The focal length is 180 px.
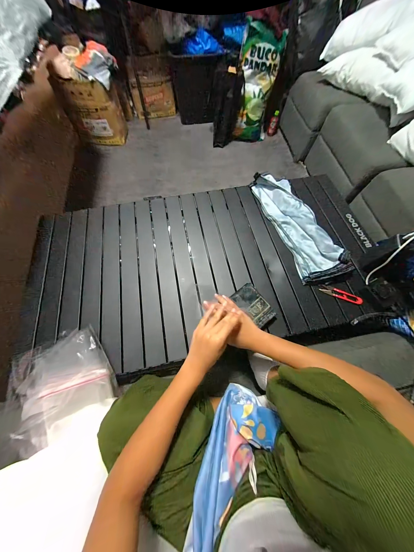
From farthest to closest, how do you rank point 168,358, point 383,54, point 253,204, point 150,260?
point 383,54, point 253,204, point 150,260, point 168,358

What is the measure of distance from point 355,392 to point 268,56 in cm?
179.6

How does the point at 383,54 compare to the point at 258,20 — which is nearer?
the point at 383,54

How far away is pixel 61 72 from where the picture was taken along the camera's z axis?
3.744 feet

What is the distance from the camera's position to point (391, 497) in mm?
168

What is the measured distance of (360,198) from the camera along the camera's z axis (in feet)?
3.32

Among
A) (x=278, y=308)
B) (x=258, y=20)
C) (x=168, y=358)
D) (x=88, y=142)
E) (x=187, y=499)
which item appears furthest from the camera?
(x=88, y=142)

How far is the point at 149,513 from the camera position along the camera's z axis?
1.057 feet

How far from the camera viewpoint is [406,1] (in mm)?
874

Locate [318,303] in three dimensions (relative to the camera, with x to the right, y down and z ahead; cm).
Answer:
(34.5, 8.5, 54.7)

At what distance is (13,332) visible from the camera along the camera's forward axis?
24.33 inches

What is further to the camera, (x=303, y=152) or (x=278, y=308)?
(x=303, y=152)

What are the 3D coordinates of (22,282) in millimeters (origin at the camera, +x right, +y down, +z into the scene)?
(-644, 24, 619)

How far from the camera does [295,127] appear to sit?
1.39m

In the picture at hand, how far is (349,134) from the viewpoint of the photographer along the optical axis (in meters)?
1.04

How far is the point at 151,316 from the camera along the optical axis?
517 mm

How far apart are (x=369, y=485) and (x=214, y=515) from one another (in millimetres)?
297

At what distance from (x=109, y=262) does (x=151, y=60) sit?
1792 millimetres

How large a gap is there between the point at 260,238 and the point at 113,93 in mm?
1638

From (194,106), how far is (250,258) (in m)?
1.74

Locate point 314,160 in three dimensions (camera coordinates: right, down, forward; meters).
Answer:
(0.771, -0.827, 1.273)

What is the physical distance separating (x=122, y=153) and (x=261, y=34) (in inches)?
50.24
